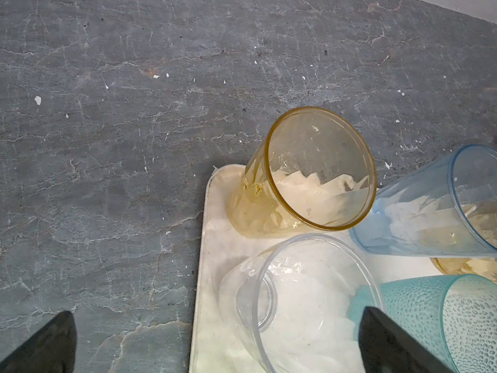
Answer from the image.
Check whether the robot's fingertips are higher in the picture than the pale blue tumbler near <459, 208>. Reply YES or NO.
NO.

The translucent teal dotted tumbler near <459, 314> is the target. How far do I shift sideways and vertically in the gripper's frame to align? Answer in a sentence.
It's 6.9 in right and 3.8 in down.

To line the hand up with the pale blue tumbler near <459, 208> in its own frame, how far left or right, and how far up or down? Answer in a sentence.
The gripper should go 7.0 in right and 1.2 in down.

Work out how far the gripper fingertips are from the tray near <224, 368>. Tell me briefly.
Something like 8.2 in.

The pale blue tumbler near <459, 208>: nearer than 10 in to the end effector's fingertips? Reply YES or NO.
YES

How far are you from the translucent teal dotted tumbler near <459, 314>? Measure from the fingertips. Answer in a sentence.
It measures 8.5 in.

